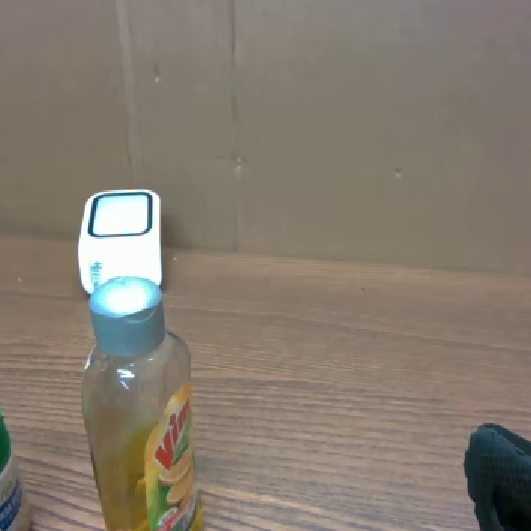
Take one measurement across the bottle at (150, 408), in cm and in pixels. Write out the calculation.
Actual span ≈ 4.7 cm
Opposite edges: (85, 415), (189, 405)
Span in the image = sqrt((189 - 85)^2 + (415 - 405)^2) = 104 px
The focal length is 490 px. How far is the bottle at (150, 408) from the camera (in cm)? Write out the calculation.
Distance = focal length * actual span / span in the image = 490 * 4.7 / 104 = 22.1 cm
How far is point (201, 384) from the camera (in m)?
0.406
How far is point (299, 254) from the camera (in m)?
0.643
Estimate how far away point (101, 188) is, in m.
0.683
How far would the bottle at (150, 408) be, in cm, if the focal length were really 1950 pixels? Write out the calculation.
Distance = focal length * actual span / span in the image = 1950 * 4.7 / 104 = 88.1 cm
